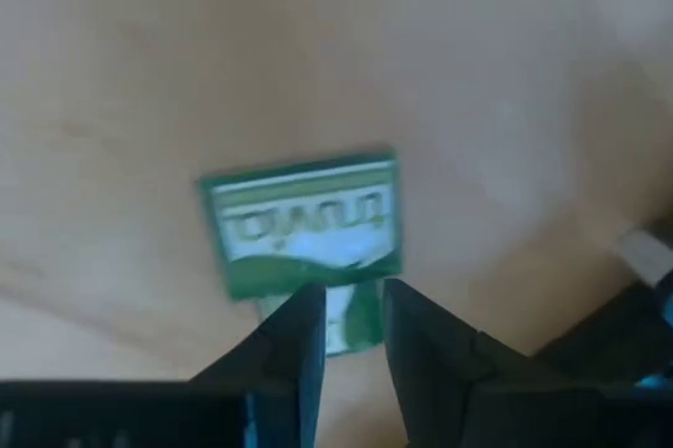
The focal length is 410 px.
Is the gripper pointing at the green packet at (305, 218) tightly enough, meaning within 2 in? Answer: yep
